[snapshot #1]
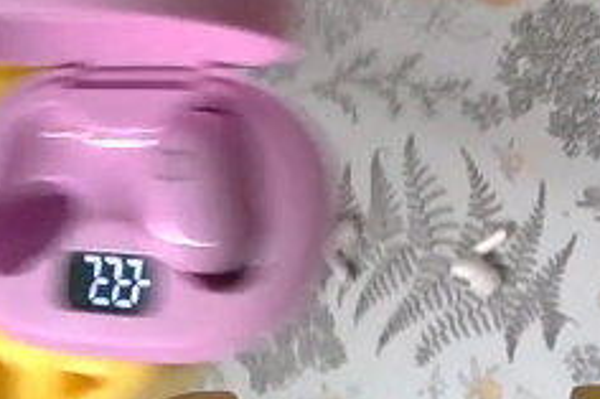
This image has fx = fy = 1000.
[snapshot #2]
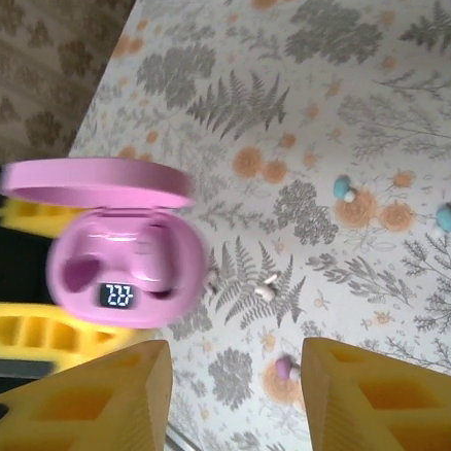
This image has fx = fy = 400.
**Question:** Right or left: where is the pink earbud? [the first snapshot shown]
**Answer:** left

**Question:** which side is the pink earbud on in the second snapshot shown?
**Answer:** left

